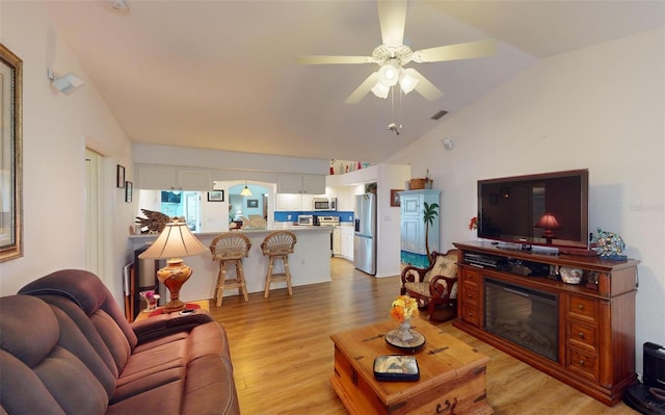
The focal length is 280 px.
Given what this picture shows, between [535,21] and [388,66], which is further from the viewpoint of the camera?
[535,21]

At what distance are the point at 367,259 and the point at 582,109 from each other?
4.00 meters

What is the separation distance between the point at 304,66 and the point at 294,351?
281 cm

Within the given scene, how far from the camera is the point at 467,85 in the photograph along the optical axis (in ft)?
11.0

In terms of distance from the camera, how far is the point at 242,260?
14.7ft

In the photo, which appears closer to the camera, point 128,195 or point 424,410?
point 424,410

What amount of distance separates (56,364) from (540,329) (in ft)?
11.0

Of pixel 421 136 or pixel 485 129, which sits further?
pixel 421 136

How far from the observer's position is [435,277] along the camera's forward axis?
3.43m

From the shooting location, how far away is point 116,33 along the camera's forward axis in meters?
2.19

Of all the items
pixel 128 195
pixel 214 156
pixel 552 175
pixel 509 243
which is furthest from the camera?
pixel 214 156

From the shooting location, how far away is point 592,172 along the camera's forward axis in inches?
103

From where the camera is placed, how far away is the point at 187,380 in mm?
1452

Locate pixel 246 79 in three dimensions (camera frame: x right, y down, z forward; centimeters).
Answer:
(-89, -133, 290)

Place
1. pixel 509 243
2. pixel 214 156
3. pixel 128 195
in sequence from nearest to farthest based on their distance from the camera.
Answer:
1. pixel 509 243
2. pixel 128 195
3. pixel 214 156

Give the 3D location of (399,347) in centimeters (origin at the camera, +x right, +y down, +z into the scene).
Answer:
(45, 95, 189)

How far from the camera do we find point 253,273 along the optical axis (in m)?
4.53

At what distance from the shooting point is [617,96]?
8.00 feet

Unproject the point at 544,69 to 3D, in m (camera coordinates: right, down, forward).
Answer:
(2.24, -1.46, 2.94)

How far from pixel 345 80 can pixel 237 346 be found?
9.85 feet

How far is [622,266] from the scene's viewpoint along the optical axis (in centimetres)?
209

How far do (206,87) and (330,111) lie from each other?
4.90ft

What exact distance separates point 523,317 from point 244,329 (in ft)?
9.56
